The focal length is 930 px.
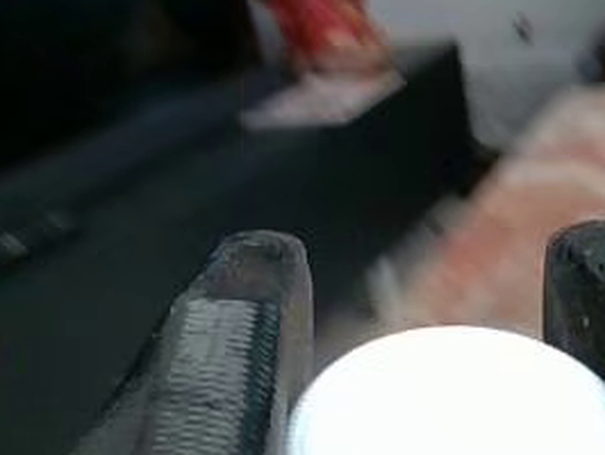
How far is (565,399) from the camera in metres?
0.072

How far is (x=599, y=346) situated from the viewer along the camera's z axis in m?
0.079

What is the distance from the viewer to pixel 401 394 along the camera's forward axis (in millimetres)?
74

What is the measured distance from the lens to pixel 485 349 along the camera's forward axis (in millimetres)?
77

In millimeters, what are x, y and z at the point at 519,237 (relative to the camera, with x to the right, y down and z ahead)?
(130, 5, 546)

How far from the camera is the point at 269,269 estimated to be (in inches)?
3.06

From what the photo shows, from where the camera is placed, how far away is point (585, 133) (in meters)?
0.737

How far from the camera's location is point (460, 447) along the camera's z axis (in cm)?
6.9

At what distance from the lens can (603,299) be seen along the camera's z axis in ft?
0.260

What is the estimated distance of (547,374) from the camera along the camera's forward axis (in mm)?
74
